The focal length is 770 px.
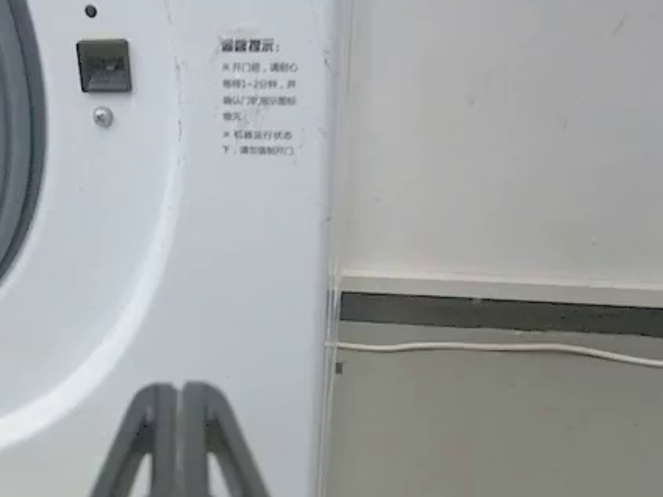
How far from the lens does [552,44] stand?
0.84 m

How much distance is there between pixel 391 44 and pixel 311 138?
556 mm

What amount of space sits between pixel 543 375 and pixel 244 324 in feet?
2.14

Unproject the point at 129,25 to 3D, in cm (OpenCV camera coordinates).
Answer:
(-8.4, -9.3, 32.3)

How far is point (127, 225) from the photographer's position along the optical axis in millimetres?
365

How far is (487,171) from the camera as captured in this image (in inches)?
35.88

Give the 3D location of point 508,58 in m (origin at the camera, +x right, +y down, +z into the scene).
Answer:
(0.168, -0.186, 0.854)

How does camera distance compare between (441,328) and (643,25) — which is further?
(441,328)

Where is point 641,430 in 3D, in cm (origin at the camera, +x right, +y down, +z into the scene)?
(31.8, 19.3, 86.6)

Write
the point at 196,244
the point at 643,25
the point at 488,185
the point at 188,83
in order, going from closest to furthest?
the point at 188,83 → the point at 196,244 → the point at 643,25 → the point at 488,185

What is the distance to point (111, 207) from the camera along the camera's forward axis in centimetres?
36.2

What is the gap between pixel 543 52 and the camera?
850 mm

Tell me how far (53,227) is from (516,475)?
588mm

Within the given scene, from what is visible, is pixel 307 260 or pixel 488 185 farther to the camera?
pixel 488 185

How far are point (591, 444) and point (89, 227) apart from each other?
0.65m

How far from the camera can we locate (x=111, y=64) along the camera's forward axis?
1.083 ft

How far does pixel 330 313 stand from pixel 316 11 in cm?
14.3

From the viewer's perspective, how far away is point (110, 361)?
383 millimetres

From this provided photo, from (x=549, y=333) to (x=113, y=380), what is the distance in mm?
717

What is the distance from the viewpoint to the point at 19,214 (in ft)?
1.20

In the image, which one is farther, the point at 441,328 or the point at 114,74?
the point at 441,328

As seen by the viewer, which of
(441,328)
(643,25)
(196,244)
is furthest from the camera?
(441,328)

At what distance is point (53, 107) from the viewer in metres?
0.34
